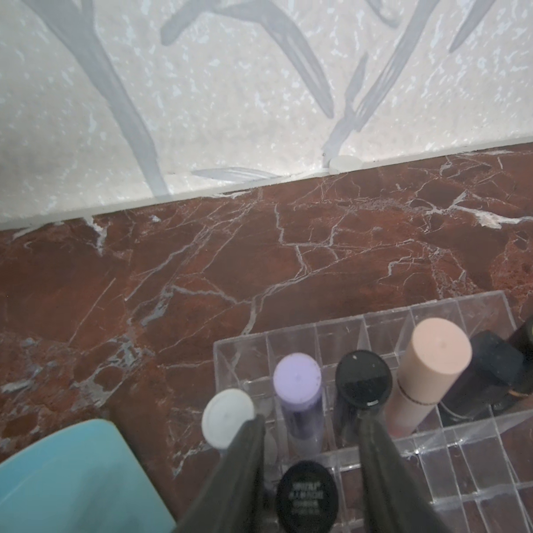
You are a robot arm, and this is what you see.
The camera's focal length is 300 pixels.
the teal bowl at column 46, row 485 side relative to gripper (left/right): left
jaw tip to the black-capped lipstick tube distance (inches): 0.7
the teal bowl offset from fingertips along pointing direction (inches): 1.4
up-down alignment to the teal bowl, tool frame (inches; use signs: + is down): 3.6
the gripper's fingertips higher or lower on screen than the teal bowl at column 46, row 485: higher
